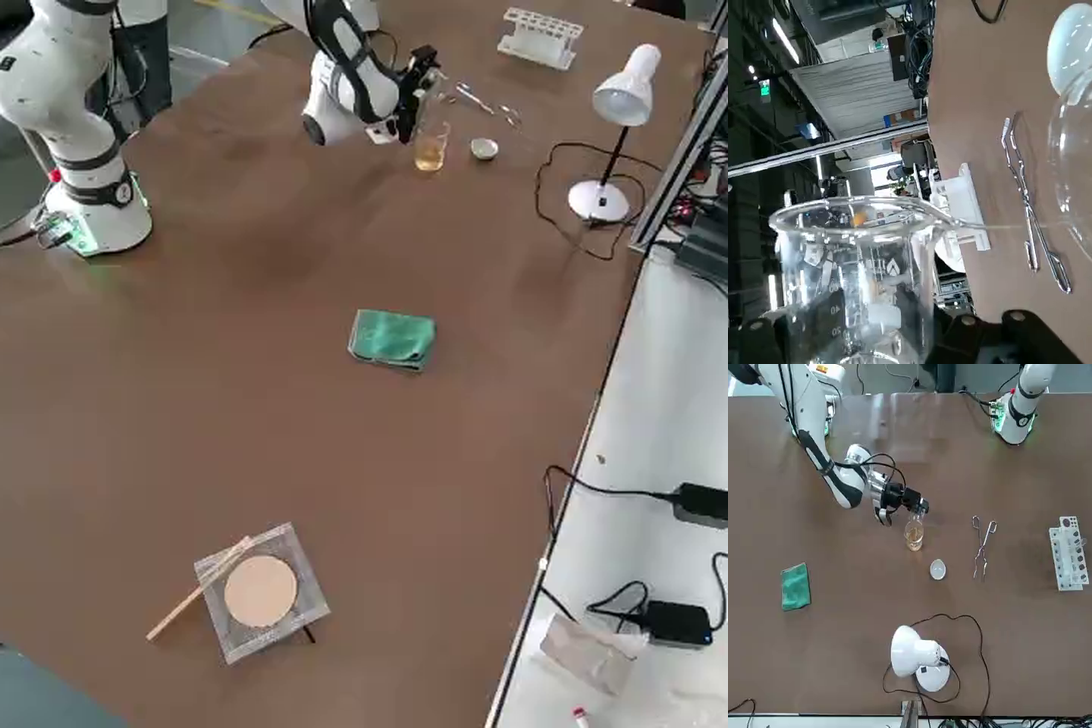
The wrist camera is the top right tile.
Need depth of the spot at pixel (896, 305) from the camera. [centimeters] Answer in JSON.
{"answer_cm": 10.5}

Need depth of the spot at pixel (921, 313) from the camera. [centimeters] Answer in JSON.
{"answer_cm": 10.8}

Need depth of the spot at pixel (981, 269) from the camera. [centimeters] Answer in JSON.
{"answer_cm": 85.7}

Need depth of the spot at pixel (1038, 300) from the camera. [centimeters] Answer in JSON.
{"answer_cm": 47.1}

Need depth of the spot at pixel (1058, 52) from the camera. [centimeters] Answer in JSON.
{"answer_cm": 24.2}

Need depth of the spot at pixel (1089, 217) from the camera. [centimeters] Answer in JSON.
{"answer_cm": 16.7}

